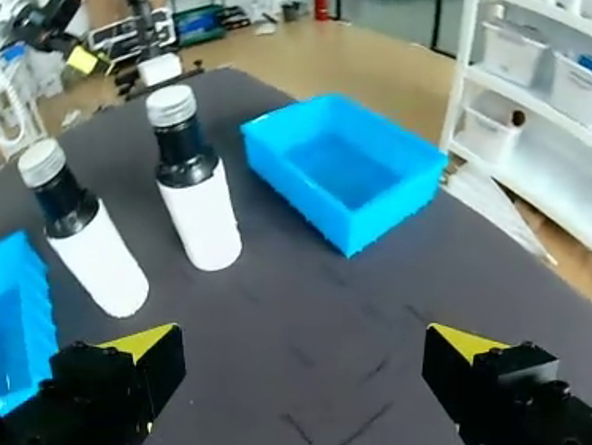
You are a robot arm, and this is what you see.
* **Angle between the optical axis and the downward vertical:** 43°
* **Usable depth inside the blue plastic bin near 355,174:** 6.7 centimeters
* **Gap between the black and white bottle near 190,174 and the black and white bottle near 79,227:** 5.0 centimeters
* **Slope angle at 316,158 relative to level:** 2°
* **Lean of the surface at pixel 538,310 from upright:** 90°
